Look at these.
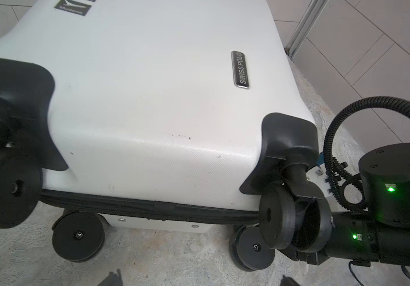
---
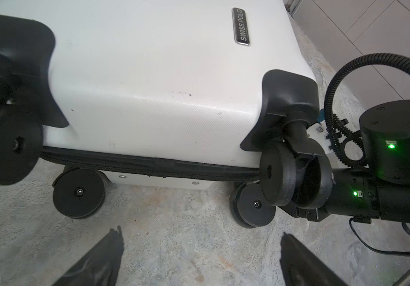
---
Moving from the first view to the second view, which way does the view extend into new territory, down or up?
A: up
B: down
B: down
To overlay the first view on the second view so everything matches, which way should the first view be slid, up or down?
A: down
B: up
B: up
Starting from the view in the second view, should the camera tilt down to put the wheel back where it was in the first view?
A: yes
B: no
B: no
